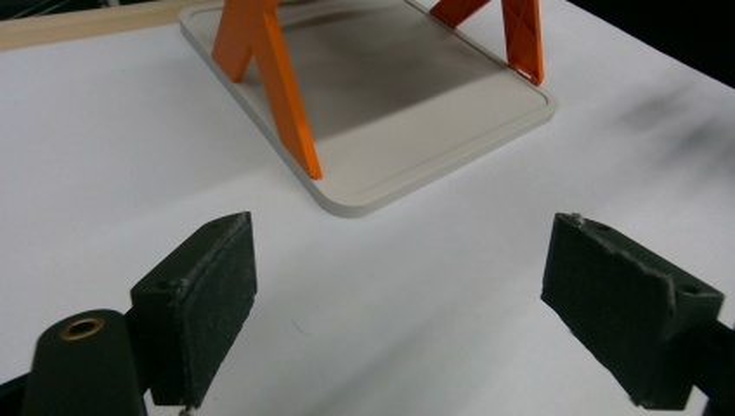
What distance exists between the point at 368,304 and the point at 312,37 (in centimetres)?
25.1

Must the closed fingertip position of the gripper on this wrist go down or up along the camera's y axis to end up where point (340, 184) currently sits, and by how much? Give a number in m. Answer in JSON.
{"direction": "up", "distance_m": 0.022}

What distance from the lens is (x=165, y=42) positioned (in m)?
0.31

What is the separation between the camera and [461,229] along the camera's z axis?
0.774 ft

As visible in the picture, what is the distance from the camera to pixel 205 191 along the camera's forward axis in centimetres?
22.3

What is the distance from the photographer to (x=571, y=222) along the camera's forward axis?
0.296 feet

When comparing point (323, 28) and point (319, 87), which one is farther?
point (323, 28)

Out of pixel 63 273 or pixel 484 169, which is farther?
pixel 484 169

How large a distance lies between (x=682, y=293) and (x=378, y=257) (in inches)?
6.20

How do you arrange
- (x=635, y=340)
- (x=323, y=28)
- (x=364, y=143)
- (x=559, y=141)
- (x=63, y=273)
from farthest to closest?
(x=323, y=28), (x=559, y=141), (x=364, y=143), (x=63, y=273), (x=635, y=340)

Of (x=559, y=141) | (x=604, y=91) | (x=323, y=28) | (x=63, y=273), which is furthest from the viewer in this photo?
(x=604, y=91)

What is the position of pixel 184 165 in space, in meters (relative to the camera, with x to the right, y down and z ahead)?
(-0.113, -0.027, 0.232)

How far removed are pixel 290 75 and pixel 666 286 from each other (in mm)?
188

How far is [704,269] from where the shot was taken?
24.8cm

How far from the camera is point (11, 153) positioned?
0.716ft

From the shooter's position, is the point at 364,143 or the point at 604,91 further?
the point at 604,91

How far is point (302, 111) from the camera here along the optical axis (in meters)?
0.21

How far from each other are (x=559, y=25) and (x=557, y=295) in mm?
485

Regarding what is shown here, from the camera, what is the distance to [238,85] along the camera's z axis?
0.27 metres

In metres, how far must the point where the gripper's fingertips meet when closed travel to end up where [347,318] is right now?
0.09

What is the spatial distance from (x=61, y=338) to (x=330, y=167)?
18.7 cm

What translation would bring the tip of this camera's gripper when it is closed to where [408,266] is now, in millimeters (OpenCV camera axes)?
(13, 25, 100)

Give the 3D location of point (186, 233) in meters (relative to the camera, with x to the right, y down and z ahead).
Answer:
(-0.099, 0.013, 0.204)

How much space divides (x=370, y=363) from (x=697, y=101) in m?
0.45

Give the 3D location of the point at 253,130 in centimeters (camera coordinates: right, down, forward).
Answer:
(-7.9, -5.4, 26.1)

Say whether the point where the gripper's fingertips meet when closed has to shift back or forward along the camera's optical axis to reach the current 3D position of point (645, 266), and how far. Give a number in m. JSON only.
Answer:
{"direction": "back", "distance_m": 0.042}

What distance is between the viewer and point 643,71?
0.42m
